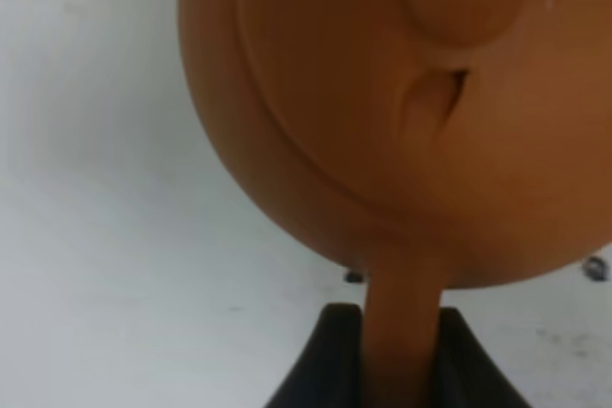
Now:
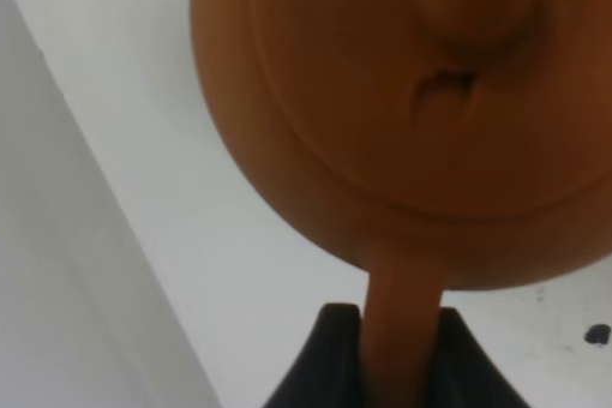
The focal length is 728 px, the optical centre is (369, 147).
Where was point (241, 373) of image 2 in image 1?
out of view
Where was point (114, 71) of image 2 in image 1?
out of view
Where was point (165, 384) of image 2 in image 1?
out of view
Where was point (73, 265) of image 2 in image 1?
out of view
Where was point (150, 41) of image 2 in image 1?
out of view
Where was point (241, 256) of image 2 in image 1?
[6, 149]
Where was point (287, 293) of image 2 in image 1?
[51, 196]
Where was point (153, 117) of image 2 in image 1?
out of view
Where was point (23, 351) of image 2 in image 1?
out of view
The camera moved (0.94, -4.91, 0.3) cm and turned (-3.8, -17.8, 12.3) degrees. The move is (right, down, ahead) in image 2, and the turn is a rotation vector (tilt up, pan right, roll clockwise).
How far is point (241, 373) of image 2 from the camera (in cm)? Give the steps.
In image 1: out of view, so can't triangulate
Estimated depth ≈ 38.9 cm
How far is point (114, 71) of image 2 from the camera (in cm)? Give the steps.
In image 1: out of view, so can't triangulate
Estimated depth ≈ 33.8 cm
